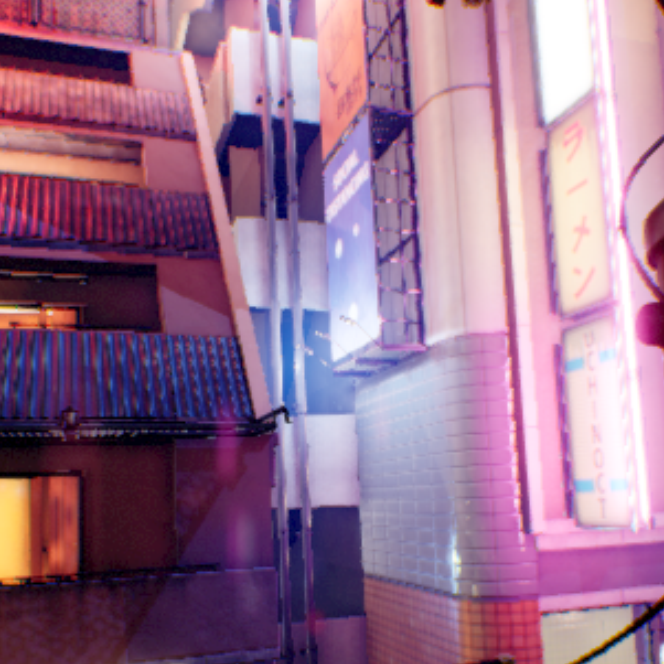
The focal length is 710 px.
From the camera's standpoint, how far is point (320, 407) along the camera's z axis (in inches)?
744

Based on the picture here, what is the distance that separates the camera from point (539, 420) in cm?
1228

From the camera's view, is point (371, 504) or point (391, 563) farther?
point (371, 504)

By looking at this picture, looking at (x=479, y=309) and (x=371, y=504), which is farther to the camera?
(x=371, y=504)

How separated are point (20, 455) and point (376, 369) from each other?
7.89 m

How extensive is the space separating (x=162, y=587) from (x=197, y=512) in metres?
1.08

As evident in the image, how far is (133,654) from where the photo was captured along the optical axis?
8443 millimetres

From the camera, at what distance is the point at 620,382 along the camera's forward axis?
35.8 feet

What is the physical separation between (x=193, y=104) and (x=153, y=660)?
11.6m

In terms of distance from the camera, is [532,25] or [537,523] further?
[532,25]

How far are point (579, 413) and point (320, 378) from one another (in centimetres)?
845

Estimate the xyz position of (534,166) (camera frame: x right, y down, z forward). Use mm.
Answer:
(3676, -2904, 13466)

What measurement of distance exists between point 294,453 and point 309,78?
9.17 m

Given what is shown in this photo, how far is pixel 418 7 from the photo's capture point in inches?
566

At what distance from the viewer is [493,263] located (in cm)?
1267

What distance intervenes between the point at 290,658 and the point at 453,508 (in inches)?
211

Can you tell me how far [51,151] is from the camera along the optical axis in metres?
14.9

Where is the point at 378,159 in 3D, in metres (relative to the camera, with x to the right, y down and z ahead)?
(0.98, -3.57, 15.82)

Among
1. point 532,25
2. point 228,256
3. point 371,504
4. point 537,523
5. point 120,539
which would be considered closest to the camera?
point 120,539

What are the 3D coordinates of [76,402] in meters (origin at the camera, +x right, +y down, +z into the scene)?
(-3.40, 0.97, 9.26)

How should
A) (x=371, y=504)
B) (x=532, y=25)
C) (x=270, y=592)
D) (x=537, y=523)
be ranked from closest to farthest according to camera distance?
1. (x=270, y=592)
2. (x=537, y=523)
3. (x=532, y=25)
4. (x=371, y=504)

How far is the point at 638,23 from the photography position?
15117 mm

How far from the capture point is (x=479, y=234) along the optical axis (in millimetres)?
12784
